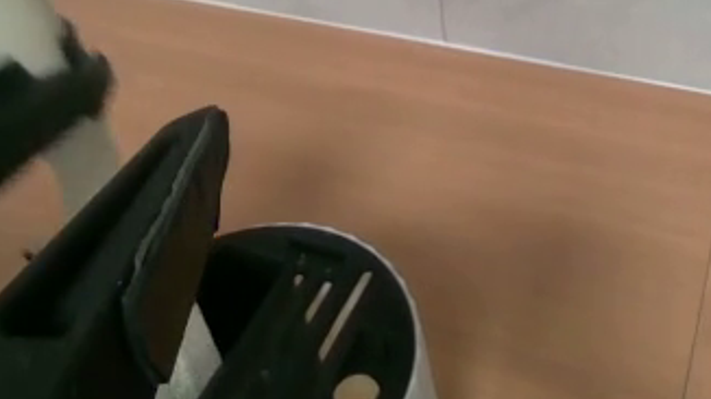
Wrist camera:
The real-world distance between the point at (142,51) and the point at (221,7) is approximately 0.109 m.
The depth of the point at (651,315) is 0.525 m.
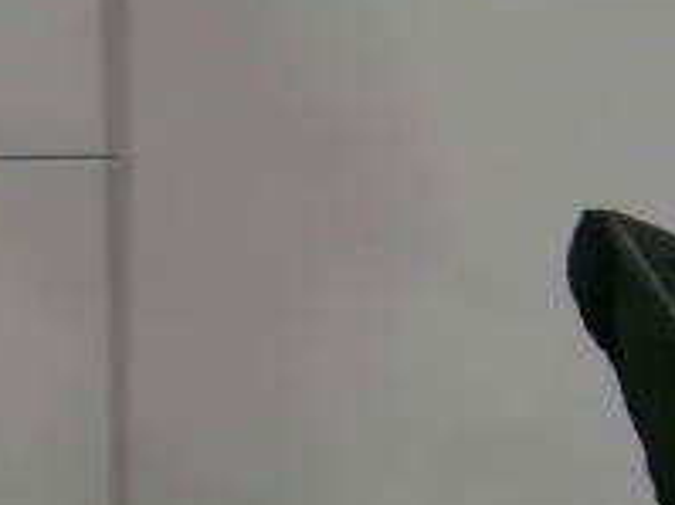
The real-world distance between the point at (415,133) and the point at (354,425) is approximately 0.132 m.
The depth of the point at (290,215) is 0.338 m.
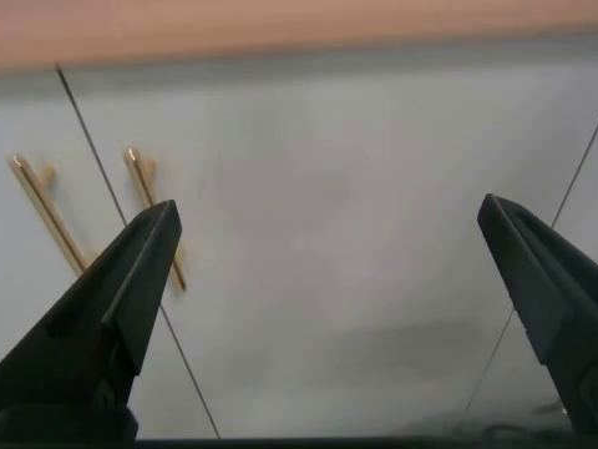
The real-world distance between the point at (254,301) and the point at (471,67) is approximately 0.279 m.
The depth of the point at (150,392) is 0.512 m.
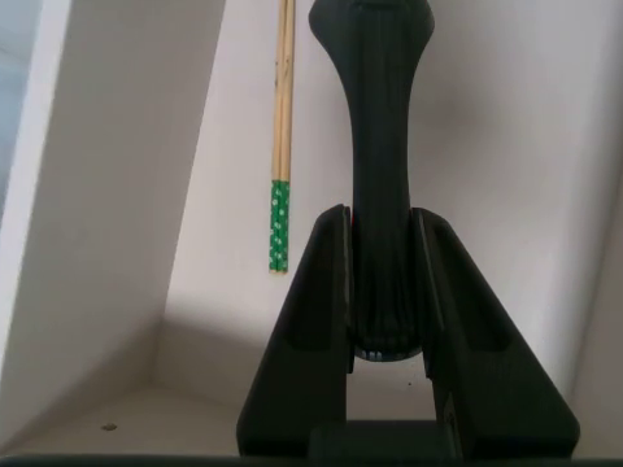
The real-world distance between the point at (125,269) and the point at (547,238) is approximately 0.308 m.
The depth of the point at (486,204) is 0.309 m.
